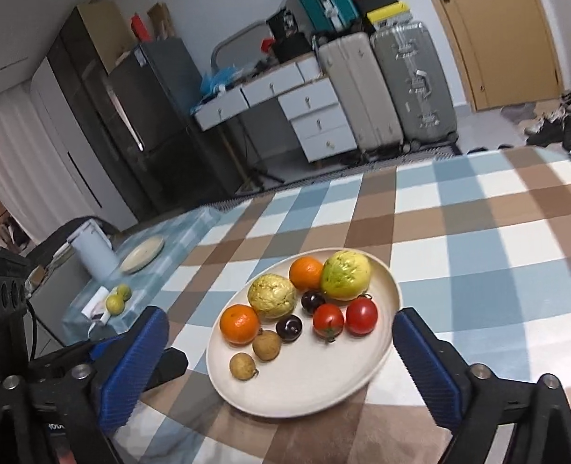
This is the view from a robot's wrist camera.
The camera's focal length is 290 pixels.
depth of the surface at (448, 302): 0.2 m
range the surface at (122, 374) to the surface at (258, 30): 2.3 m
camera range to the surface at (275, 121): 2.2 m
